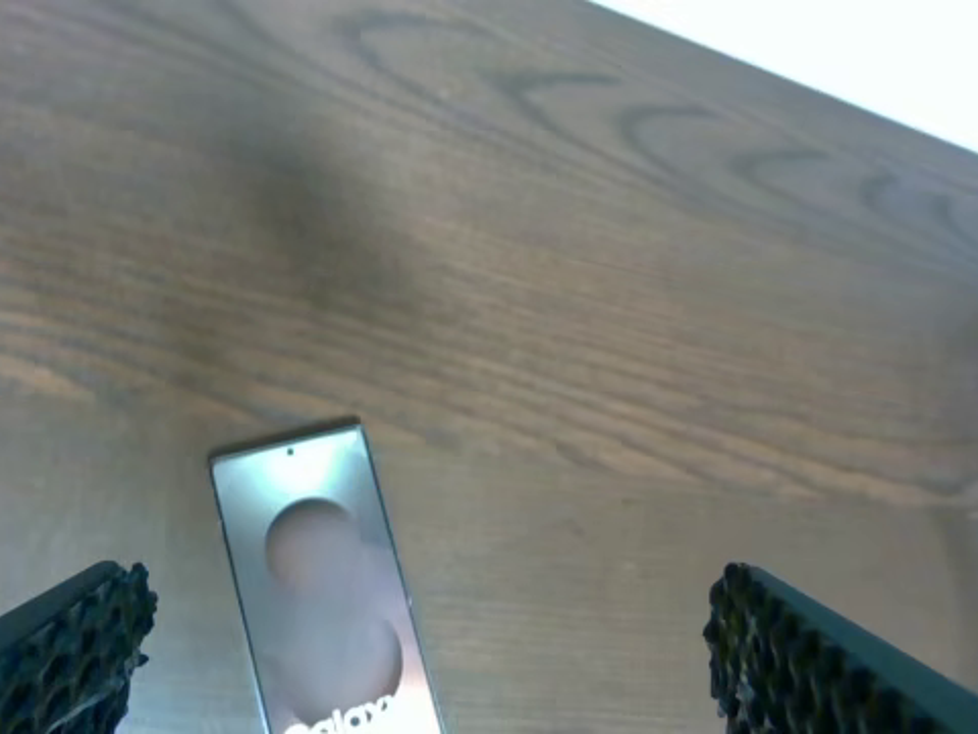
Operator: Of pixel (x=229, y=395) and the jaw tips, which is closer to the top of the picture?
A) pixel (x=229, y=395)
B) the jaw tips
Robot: A
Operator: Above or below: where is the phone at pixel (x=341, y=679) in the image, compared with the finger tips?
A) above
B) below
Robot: B
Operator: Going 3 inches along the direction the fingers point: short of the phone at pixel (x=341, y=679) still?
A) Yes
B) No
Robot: A
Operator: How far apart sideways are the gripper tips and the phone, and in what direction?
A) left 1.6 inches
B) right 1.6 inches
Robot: A
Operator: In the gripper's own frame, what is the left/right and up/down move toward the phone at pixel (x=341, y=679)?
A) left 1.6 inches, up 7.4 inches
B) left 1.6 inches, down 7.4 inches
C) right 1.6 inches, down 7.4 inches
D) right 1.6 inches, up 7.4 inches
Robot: B
